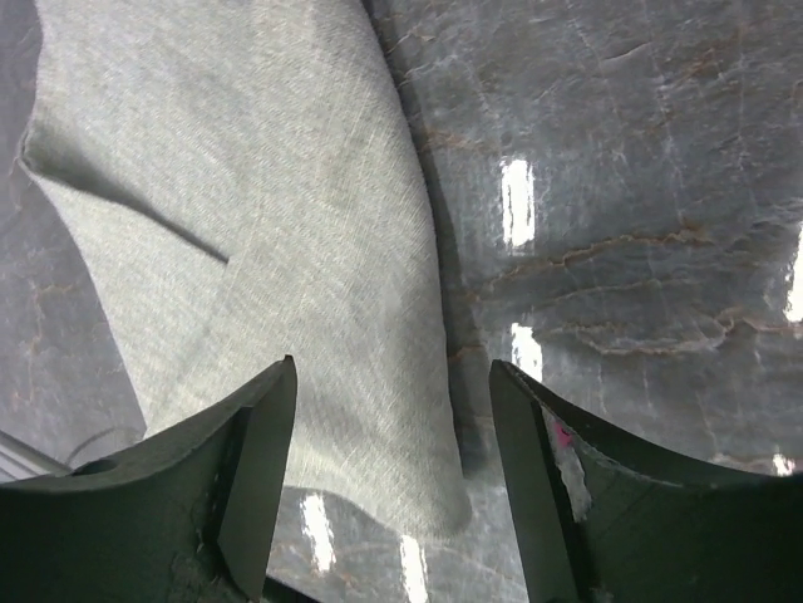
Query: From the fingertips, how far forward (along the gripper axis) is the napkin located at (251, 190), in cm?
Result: Something like 9.0 centimetres.
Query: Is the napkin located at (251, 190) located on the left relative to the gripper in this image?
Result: yep
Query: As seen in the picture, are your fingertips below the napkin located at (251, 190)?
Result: Yep.
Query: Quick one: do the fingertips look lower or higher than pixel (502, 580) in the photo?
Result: The fingertips are higher in the photo.
